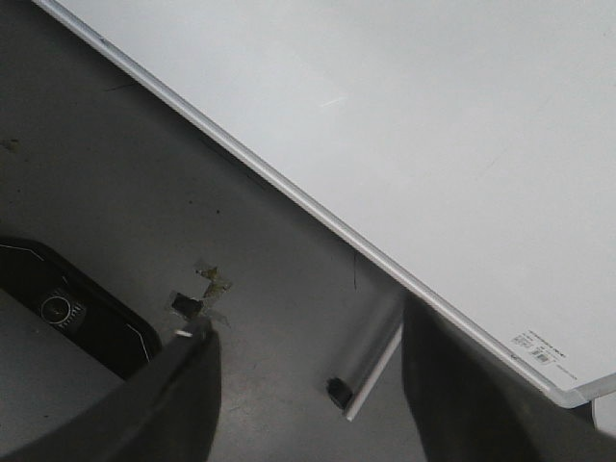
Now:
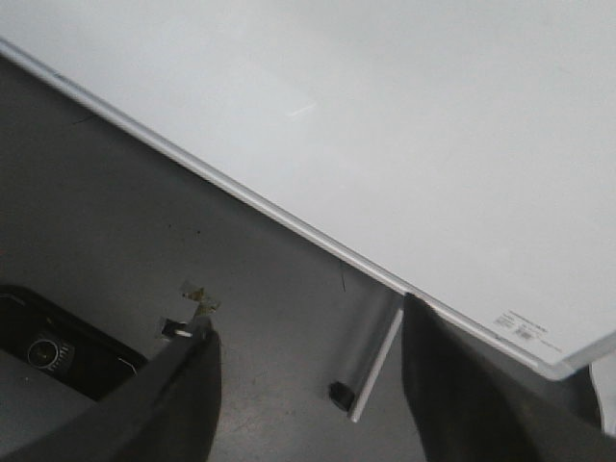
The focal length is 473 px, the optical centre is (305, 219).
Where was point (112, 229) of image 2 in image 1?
[134, 197]
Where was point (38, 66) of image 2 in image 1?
[87, 26]
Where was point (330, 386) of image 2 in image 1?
[329, 381]
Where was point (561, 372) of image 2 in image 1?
[573, 400]
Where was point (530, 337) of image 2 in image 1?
[547, 360]
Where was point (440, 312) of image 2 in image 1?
[454, 319]
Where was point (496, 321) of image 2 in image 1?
[513, 339]
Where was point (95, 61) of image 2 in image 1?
[144, 26]
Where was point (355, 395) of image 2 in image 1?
[353, 393]
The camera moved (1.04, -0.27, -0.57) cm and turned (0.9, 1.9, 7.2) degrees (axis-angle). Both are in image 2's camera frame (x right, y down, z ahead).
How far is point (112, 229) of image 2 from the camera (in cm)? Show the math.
Match in image 1: (134, 197)
Lens distortion: small
Corrected for the turn = (134, 197) rotated by (-0.9, -1.9, -7.2) degrees = (115, 227)
Disparity in x = 115 − 112 = 3 px, too small to triangulate
Estimated depth ≈ 109.4 cm
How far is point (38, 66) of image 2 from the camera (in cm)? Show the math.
Match in image 1: (87, 26)
Lens distortion: small
Corrected for the turn = (87, 26) rotated by (-0.9, -1.9, -7.2) degrees = (47, 61)
Disparity in x = 47 − 38 = 9 px, too small to triangulate
Estimated depth ≈ 46.1 cm
